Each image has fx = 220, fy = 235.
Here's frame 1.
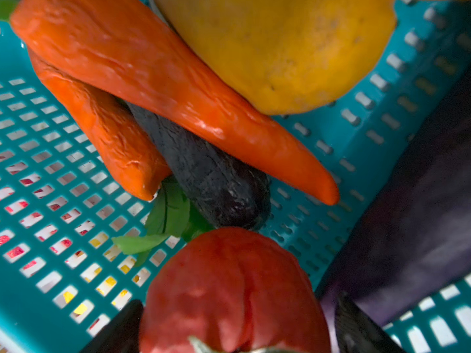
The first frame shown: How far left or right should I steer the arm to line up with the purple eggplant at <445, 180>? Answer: 7.2 centimeters right
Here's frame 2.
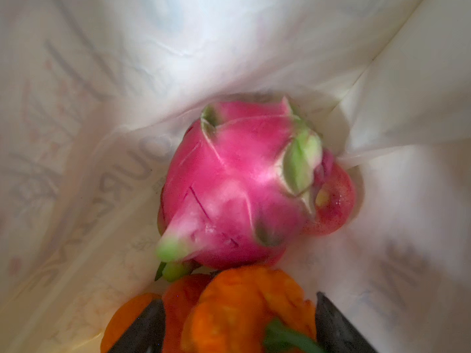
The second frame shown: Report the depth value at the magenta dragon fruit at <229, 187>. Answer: roughly 8.9 centimeters
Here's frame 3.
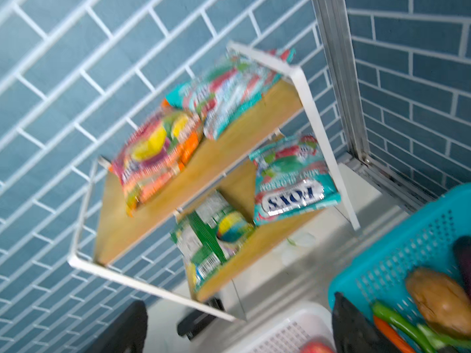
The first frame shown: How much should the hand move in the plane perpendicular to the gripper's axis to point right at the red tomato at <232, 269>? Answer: 0.0 centimeters left, 2.6 centimeters up
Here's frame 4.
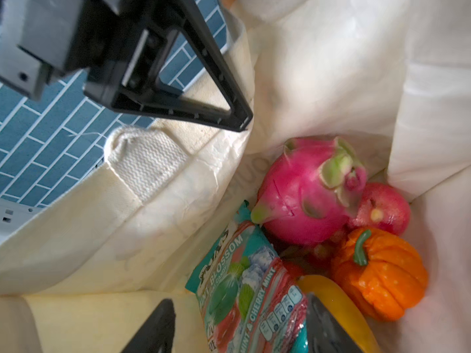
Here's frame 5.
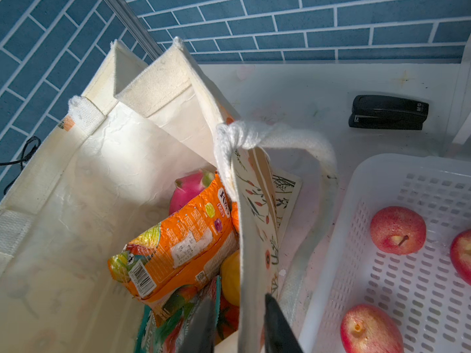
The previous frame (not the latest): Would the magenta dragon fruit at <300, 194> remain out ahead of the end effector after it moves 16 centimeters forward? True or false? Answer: false
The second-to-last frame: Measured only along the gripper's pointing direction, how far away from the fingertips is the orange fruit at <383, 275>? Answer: roughly 5.6 centimeters
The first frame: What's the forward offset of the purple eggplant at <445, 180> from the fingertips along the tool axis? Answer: roughly 0.6 centimeters
